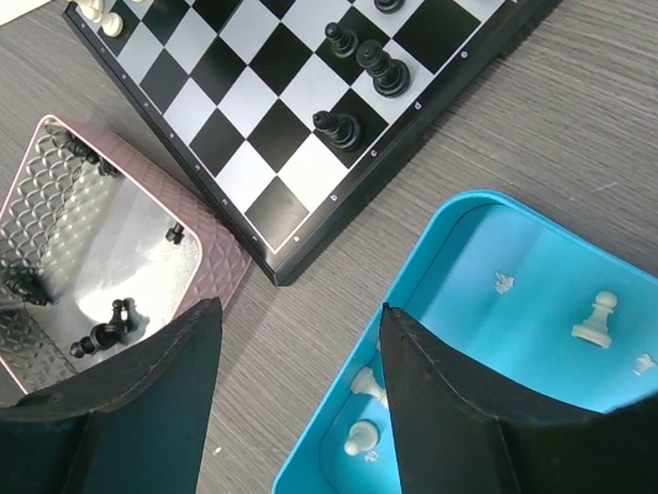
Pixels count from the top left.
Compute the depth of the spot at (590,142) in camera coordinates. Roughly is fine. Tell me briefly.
Roughly 23 cm.
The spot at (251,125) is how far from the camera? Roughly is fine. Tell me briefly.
The camera is 29 cm from the spot at (251,125).
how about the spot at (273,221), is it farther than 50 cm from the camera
no
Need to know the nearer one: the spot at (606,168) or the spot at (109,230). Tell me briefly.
The spot at (606,168), it seems.
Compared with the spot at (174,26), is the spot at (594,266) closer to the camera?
yes
